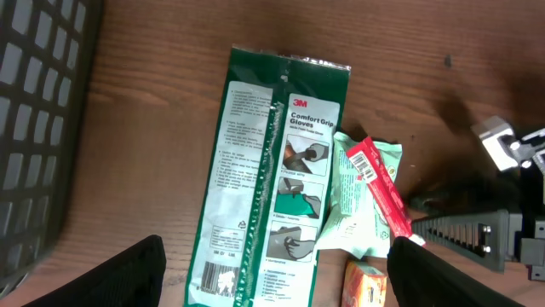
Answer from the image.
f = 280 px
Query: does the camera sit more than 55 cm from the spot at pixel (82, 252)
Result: no
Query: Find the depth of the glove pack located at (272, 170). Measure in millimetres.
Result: It's 296 mm away.
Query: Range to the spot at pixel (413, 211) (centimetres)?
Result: Its depth is about 32 cm.
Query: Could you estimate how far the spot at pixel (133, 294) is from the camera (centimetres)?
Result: Maybe 8 cm.
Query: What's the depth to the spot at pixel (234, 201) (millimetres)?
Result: The camera is 288 mm from the spot at pixel (234, 201).
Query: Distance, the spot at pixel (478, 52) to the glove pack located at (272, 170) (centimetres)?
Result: Close to 30 cm.
